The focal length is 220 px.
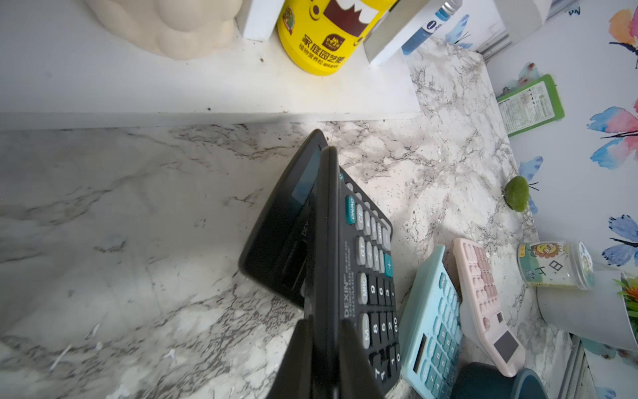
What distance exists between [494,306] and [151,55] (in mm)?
444

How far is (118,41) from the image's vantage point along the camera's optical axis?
13.8cm

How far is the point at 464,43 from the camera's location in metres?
0.512

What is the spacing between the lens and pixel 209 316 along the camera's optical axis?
15.3 cm

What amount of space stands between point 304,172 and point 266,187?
4.3cm

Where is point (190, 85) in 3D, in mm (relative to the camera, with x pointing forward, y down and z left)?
(157, -78, 92)

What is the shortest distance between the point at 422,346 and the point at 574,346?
67.2 cm

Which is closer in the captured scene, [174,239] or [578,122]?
[174,239]

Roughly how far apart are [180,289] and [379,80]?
0.292 metres

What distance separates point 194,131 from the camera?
168 mm

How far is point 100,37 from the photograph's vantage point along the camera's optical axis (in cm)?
13.4

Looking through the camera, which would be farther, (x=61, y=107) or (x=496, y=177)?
(x=496, y=177)

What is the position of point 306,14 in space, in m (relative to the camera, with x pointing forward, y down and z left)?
(0.170, -0.135, 0.012)

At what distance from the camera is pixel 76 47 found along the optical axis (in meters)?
0.127

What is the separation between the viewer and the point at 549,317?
17.87 inches

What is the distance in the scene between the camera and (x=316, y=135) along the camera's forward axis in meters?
0.177

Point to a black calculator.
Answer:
(372,276)

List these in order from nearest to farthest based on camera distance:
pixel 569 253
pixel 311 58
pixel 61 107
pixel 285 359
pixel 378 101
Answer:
1. pixel 285 359
2. pixel 61 107
3. pixel 311 58
4. pixel 378 101
5. pixel 569 253
